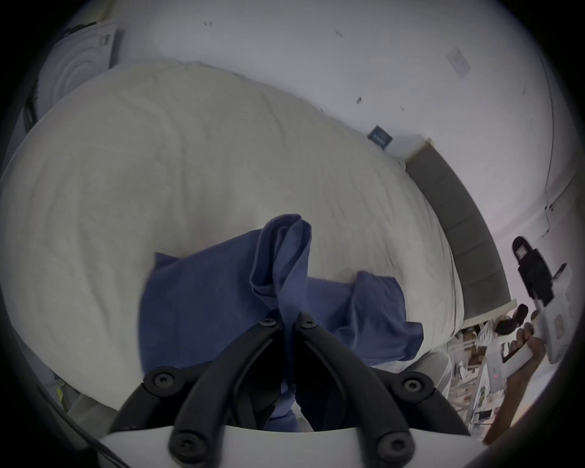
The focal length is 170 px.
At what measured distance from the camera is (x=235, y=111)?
36.6 cm

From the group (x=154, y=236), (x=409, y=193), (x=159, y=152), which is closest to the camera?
(x=154, y=236)

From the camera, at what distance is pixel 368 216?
423 millimetres

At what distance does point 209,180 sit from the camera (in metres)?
0.239

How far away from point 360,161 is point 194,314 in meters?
0.681

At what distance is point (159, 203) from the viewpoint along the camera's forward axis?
185mm

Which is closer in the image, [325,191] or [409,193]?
[325,191]

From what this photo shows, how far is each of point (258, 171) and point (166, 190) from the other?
16.3 cm

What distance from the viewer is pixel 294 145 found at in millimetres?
406

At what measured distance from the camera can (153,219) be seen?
0.569 feet

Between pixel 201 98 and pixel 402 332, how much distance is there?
0.705m

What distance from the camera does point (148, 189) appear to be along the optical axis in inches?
7.18

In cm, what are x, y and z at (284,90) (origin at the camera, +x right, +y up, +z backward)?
(-4.6, 81.1, -75.2)

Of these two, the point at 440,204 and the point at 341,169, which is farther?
the point at 440,204

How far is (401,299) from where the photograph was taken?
0.935 feet

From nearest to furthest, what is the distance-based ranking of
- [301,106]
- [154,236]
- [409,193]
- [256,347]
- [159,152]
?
[256,347] → [154,236] → [159,152] → [301,106] → [409,193]

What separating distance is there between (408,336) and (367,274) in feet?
0.474

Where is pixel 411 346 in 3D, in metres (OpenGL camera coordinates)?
(0.220, -0.208, -0.227)

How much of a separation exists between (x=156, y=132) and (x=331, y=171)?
41.6cm

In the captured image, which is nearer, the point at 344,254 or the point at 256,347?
the point at 256,347

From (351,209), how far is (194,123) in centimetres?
40.2

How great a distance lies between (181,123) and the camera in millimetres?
257

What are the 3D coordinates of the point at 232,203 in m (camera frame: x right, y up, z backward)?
(-0.089, 0.046, -0.243)
